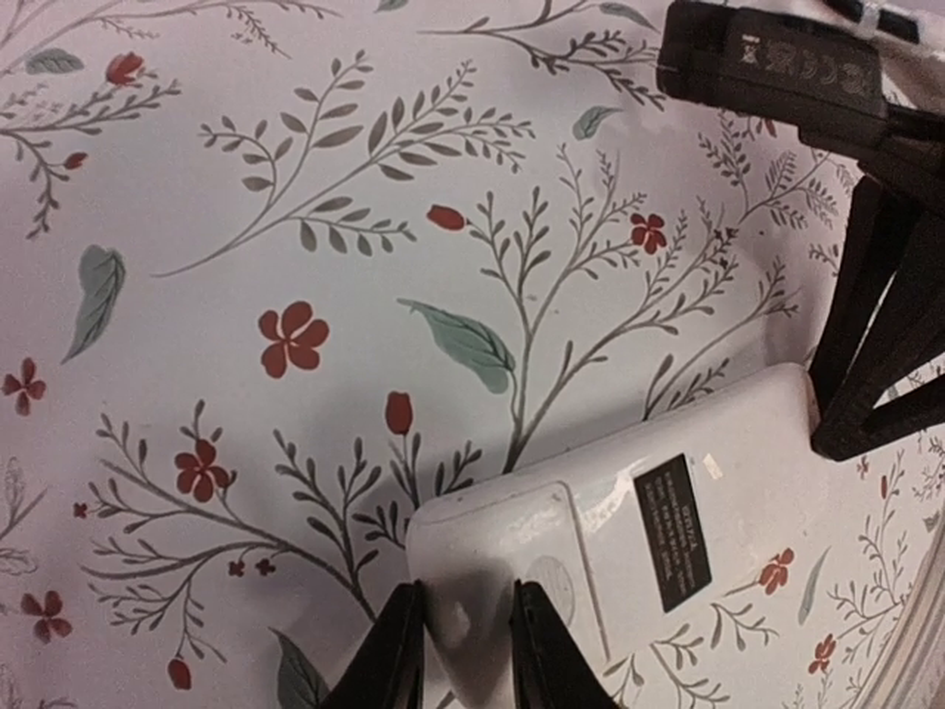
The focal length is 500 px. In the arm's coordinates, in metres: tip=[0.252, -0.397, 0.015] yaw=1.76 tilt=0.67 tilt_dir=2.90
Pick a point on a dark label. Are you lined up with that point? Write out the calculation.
Dark label: at (677, 528)
Going straight down, the gripper lands at: (469, 607)
Offset right in the image: about 0.052 m
Offset up in the image: about 0.012 m
Image right, in the arm's axes = (cos(yaw), sin(yaw)) = (cos(1.76), sin(1.76)) = (-0.188, 0.982)
Image up, in the arm's axes = (-sin(yaw), cos(yaw)) = (-0.982, -0.188)
Move = offset right * image right + offset up * image up = 0.052 * (-0.188, 0.982) + 0.012 * (-0.982, -0.188) = (-0.022, 0.049) m
Goal = tip + move = (0.252, -0.397) + (-0.022, 0.049) = (0.230, -0.348) m
Distance to move = sqrt((-0.022)^2 + 0.049^2) = 0.054 m
Lined up (within 0.02 m)? 0.054 >= 0.02, so no
